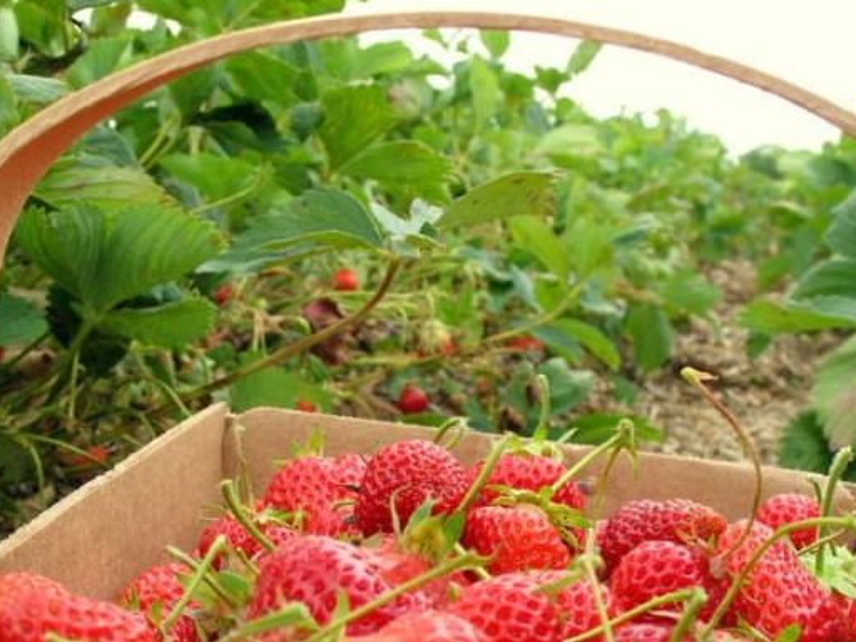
- How far from the camera would you say the basket handle at (92, 104) is? Roughly is fine.
- About 54 cm
